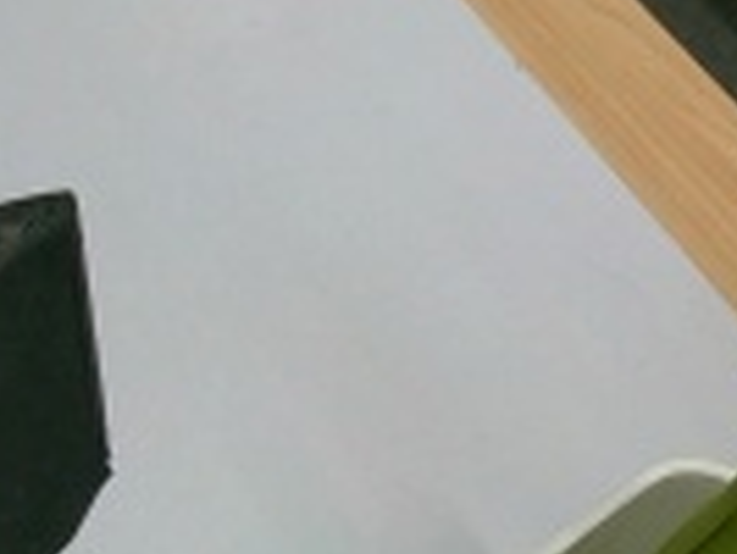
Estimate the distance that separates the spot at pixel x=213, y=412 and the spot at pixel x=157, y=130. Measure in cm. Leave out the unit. 9.9
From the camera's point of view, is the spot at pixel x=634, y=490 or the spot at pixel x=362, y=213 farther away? spot at pixel x=362, y=213
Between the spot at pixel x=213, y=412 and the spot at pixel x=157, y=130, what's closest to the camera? spot at pixel x=213, y=412
